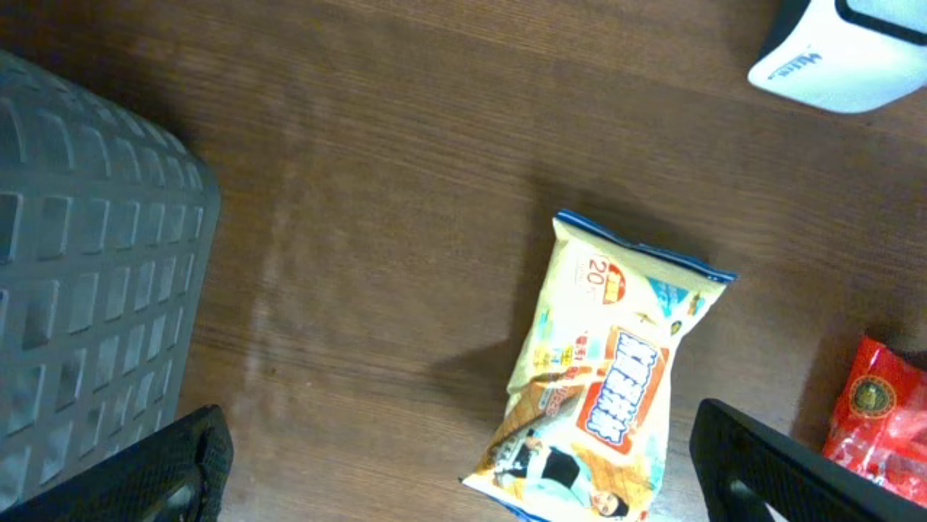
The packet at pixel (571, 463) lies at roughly 312 millimeters from the camera.
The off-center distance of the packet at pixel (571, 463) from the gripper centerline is 71 millimeters right.
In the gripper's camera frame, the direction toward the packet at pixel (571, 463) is down.
